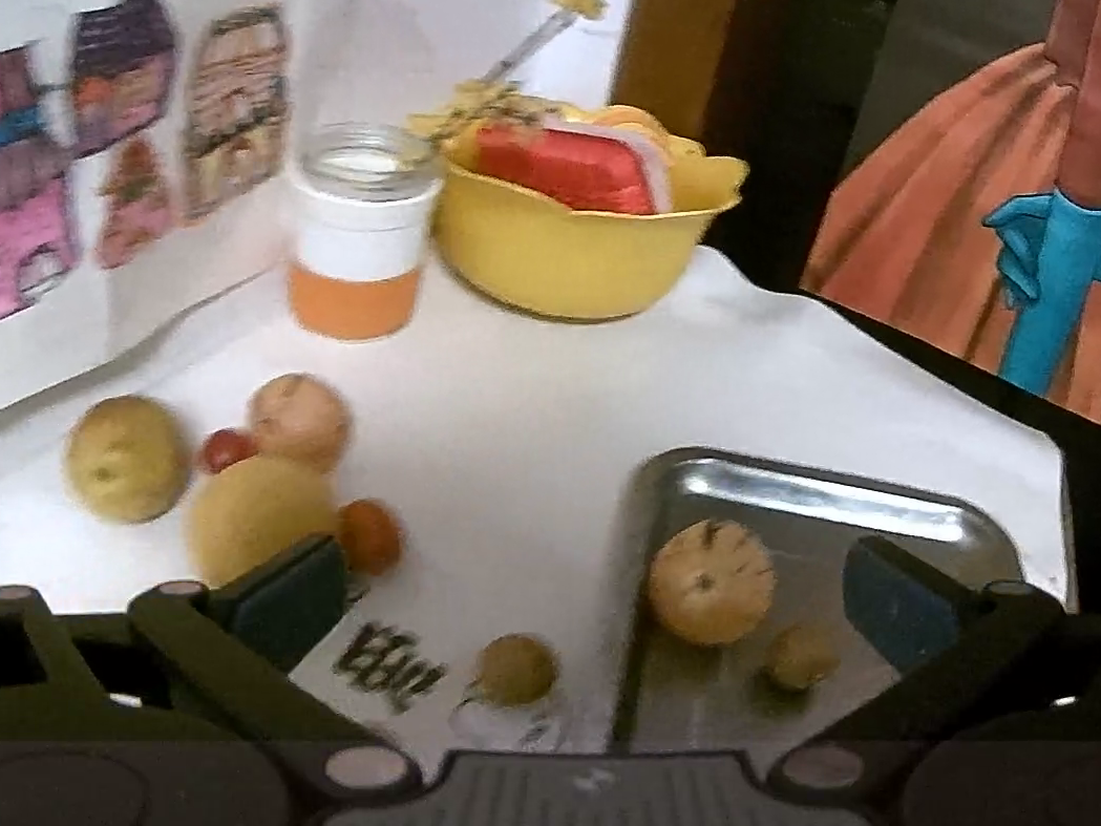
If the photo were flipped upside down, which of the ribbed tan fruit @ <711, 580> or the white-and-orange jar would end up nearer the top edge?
the ribbed tan fruit
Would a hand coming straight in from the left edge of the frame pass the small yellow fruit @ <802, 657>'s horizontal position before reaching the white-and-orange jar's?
no
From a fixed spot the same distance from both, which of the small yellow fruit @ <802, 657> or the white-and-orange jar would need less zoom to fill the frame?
the white-and-orange jar
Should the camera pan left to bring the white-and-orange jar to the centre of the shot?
yes
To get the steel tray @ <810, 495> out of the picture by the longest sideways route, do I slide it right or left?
left
